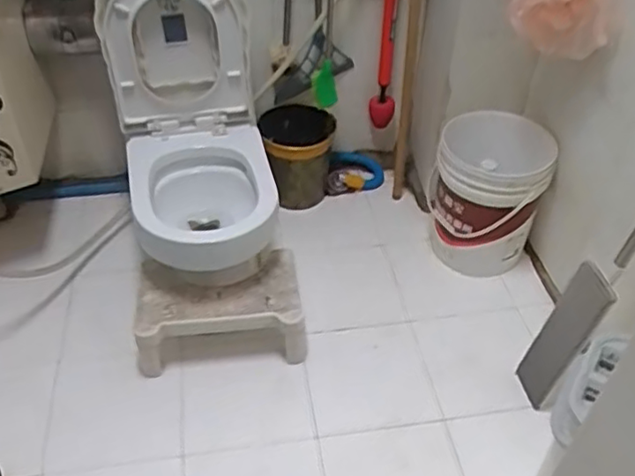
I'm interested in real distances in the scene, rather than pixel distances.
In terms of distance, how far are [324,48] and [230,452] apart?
1292mm

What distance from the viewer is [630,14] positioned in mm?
1477

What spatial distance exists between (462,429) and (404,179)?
955mm

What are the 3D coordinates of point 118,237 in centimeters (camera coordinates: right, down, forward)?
(-57.8, -0.1, 187.0)

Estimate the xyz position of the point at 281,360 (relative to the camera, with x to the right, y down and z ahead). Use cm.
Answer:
(-9.2, 31.5, 165.9)

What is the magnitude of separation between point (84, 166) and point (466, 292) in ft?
4.305

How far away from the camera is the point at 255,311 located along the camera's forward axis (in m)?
1.586

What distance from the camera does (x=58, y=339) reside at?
168.4cm

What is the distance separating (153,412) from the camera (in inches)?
61.46

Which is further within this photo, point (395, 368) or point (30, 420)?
point (395, 368)

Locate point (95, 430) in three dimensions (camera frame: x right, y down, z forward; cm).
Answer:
(-52.4, 45.5, 151.9)

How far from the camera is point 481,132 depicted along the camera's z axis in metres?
1.871

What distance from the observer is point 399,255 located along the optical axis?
202.3 centimetres

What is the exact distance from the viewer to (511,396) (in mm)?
1679

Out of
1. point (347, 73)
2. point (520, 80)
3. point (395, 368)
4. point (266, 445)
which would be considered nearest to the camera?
point (266, 445)

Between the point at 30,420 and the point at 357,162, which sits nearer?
the point at 30,420

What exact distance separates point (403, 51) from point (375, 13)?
15.1 cm

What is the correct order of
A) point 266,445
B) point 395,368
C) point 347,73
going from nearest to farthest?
point 266,445 → point 395,368 → point 347,73

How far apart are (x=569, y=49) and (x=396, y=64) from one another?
2.277 feet

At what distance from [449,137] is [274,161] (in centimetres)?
57.5

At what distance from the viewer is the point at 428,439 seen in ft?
5.049

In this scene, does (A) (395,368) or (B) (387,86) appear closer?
(A) (395,368)

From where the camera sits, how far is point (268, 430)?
4.881ft
